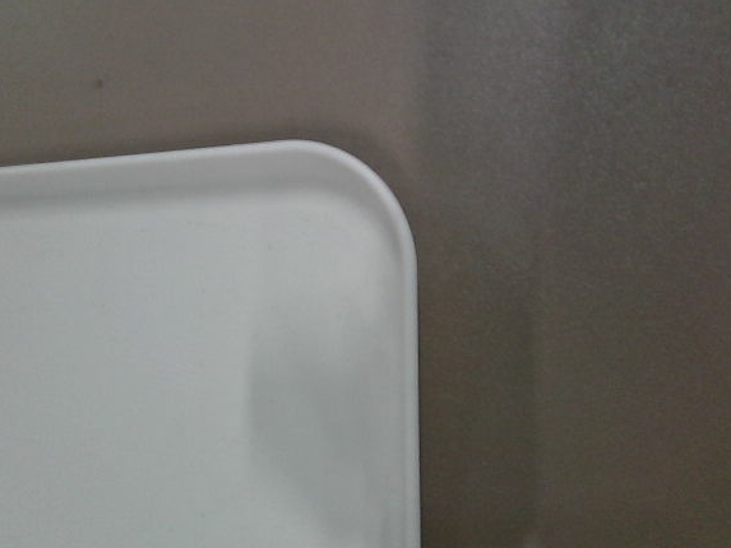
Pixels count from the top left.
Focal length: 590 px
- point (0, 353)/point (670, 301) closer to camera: point (670, 301)
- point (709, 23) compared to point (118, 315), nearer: point (709, 23)
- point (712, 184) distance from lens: 5.7 inches
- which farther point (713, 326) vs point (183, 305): point (183, 305)
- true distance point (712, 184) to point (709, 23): 1.6 inches
